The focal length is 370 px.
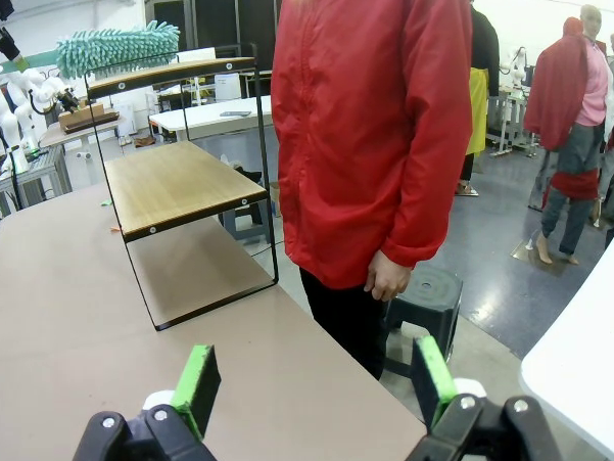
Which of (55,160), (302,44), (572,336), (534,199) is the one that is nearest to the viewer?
(572,336)

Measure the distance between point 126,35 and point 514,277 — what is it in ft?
6.995

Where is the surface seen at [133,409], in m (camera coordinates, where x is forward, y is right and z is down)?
(0.370, -0.209, 0.213)

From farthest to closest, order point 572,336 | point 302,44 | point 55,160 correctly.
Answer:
point 55,160, point 302,44, point 572,336

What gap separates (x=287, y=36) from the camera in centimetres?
67.8

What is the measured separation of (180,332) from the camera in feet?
1.613

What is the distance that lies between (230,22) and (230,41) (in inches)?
17.21

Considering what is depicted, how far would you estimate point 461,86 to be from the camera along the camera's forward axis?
495mm

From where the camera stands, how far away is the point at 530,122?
1.846 metres

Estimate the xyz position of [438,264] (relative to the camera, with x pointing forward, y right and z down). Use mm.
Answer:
(2067, 778, 194)

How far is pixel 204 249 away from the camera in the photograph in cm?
69.4

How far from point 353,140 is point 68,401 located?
1.925 feet

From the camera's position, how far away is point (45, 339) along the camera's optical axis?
0.462 metres

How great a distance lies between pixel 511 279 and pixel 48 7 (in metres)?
7.075

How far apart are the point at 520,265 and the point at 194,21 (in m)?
7.356

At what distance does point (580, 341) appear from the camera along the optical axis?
0.423m

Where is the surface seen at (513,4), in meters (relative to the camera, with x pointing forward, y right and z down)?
(4.501, 3.359, -3.703)

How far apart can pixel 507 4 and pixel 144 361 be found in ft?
21.878

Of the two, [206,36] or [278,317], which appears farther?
[206,36]

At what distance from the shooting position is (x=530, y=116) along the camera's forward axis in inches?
72.23

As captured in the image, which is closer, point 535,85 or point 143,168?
point 143,168

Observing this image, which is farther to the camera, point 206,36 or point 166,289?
point 206,36

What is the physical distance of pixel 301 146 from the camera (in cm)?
72.7
